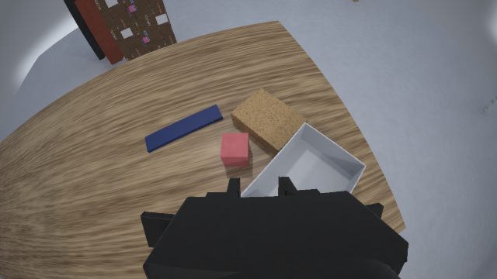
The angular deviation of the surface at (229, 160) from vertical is 2°.
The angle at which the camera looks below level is 61°.
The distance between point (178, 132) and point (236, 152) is 0.12 m.
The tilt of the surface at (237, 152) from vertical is 90°.
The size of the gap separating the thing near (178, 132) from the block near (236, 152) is 0.05 m.
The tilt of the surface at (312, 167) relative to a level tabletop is 0°.
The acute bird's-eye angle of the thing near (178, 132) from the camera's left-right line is 26°.
